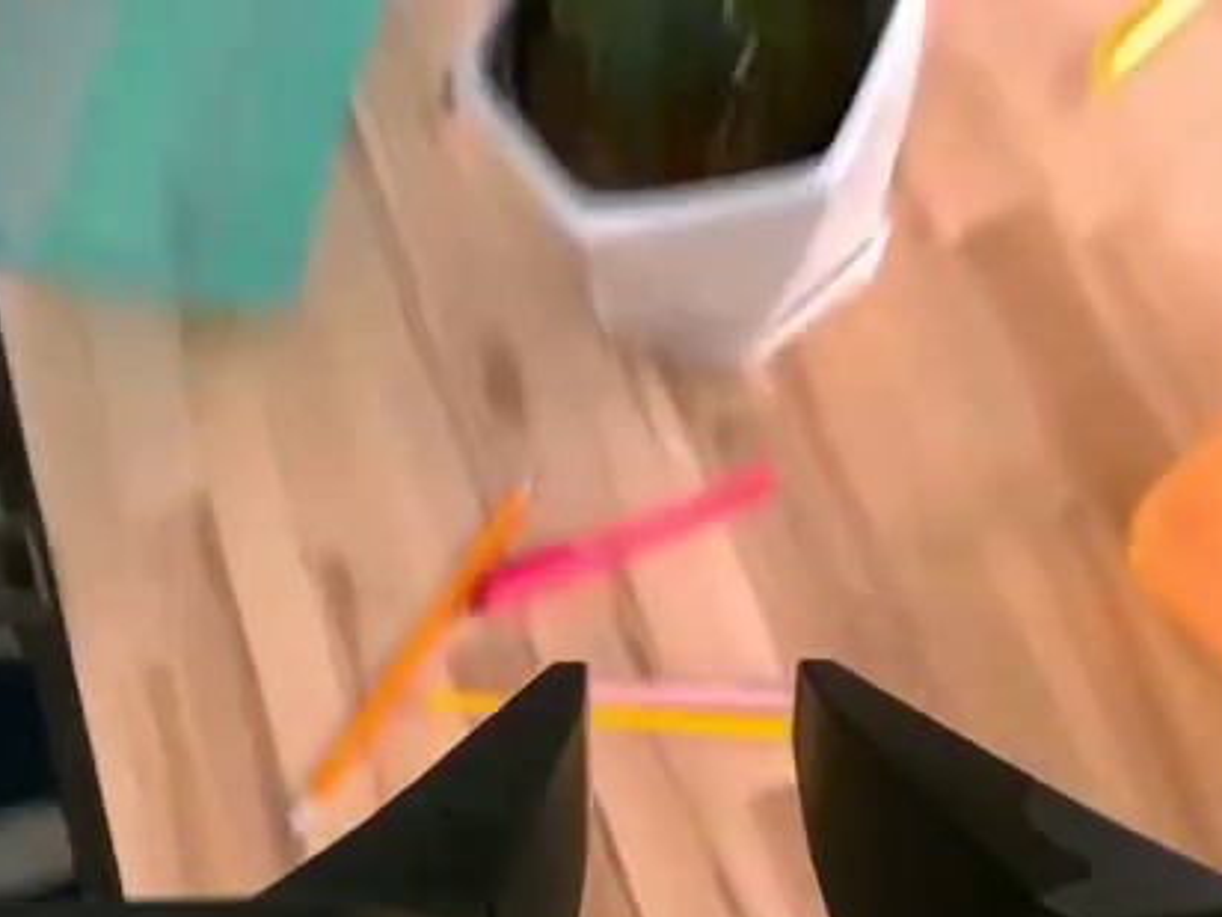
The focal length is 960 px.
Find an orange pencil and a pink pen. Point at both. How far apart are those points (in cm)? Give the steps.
Orange pencil: pixel (496, 538), depth ≈ 41.4 cm
Pink pen: pixel (597, 553), depth ≈ 40.2 cm
Gap across the image ≈ 4.4 cm
Depth gap = 41.4 − 40.2 = 1.2 cm
Total distance = √(gap across the image² + depth gap²) = √(4.4² + 1.2²) = 4.6 cm
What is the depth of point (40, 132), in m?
0.502
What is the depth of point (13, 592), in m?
0.449
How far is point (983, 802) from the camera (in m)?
0.071
